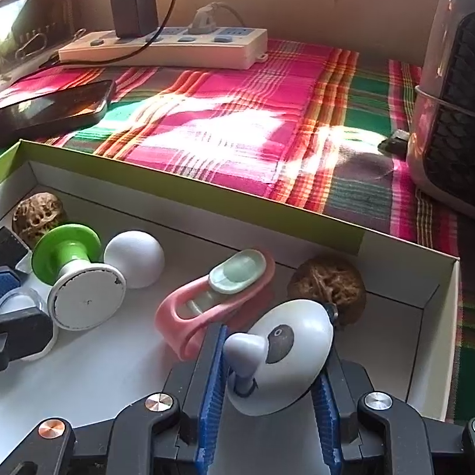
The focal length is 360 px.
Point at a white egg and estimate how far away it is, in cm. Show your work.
Location: (135, 253)
Endpoints: (116, 235), (157, 280)
Size in the image = √((157 − 116)² + (280 − 235)²) = 61 px
True size ≈ 2.5 cm
Depth = focal length × true size / size in the image = 360 × 2.5 / 61 = 14.8 cm
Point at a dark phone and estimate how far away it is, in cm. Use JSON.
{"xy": [63, 111], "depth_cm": 24.9}
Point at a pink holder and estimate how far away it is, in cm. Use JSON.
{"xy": [183, 335], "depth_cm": 11.8}
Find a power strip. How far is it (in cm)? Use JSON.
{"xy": [238, 48], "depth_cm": 30.4}
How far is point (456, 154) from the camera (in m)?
0.16
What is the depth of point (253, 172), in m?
0.21
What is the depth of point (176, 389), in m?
0.09
